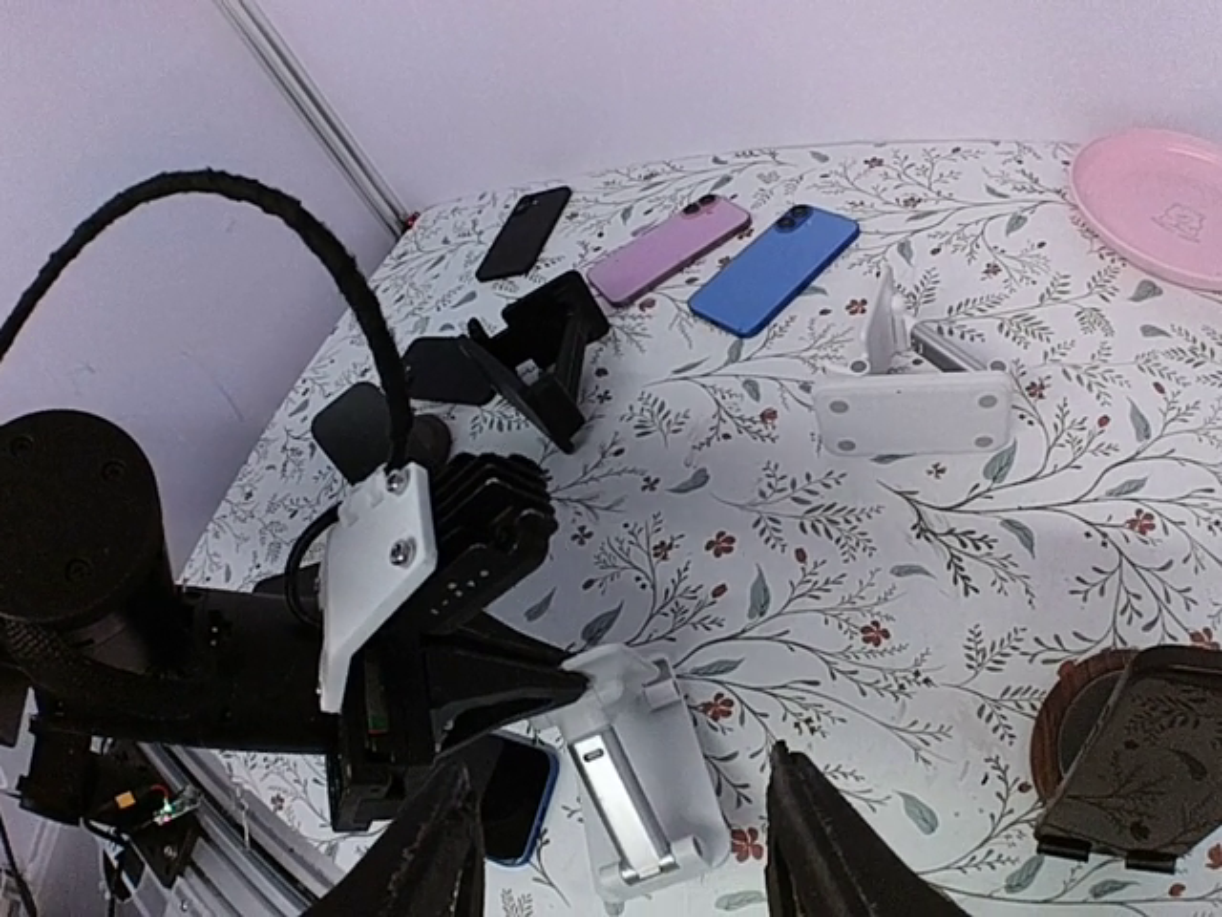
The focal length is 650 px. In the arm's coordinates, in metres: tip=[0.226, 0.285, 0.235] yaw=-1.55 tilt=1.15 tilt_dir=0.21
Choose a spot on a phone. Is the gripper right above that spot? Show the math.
Phone: pixel (778, 266)
Where the gripper would land: (813, 844)
Error right in the picture: about 0.050 m, ignoring height (the point only appears left of the landing spot because of the viewpoint)
Error up in the picture: about 0.392 m
Picture right, in the arm's axes = (cos(yaw), sin(yaw)) = (cos(-1.55), sin(-1.55)) = (0.021, -1.000)
Picture up, in the arm's axes = (-sin(yaw), cos(yaw)) = (1.000, 0.021)
Move = error right * picture right + error up * picture up = 0.050 * (0.021, -1.000) + 0.392 * (1.000, 0.021) = (0.393, -0.042) m
Target = tip + move = (0.226, 0.285) + (0.393, -0.042) = (0.619, 0.243) m
Length of the move = sqrt(0.393^2 + (-0.042)^2) = 0.395 m
Lined up (within 0.02 m)? 0.395 >= 0.02, so no
